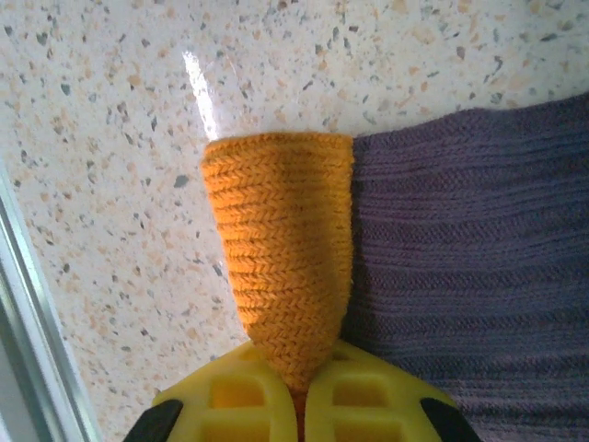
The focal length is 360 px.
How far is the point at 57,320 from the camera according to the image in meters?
0.127

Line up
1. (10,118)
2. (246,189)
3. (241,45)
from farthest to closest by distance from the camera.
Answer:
(10,118)
(241,45)
(246,189)

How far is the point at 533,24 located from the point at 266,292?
0.279 ft

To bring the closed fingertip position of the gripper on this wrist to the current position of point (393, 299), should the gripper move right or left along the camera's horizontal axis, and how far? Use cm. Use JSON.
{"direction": "right", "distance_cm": 2.3}

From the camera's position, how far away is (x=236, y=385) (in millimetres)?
71

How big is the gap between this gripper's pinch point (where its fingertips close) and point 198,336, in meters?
0.039

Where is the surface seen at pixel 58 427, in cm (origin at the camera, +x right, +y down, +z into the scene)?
(-10.1, 8.7, 15.2)

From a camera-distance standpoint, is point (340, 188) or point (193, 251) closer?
point (340, 188)

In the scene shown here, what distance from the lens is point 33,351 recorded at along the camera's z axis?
14.9cm

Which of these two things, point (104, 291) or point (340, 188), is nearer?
point (340, 188)

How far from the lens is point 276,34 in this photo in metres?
0.095

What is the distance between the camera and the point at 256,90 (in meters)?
0.098

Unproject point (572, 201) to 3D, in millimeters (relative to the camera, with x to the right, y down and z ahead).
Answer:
(61, -5, 79)

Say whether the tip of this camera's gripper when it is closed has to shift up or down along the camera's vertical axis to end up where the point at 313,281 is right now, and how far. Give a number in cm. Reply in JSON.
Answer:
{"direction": "up", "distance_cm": 2.3}

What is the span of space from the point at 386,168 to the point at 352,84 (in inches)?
0.96

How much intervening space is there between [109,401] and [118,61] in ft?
0.376

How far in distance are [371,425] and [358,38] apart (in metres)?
0.086

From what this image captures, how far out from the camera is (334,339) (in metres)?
0.078

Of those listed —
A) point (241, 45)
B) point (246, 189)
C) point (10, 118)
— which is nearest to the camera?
point (246, 189)

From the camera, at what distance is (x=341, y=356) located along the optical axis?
79 millimetres

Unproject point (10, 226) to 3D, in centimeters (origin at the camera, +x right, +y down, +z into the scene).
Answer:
(-10.1, 0.1, 12.7)

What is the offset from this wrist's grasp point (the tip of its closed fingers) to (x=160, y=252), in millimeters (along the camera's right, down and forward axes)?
(-44, -26, 20)

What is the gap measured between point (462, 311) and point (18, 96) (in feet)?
0.484

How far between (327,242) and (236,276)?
0.067 ft

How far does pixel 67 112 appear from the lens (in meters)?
0.113

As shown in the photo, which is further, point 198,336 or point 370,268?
point 198,336

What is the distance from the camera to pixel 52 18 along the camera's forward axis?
4.29 inches
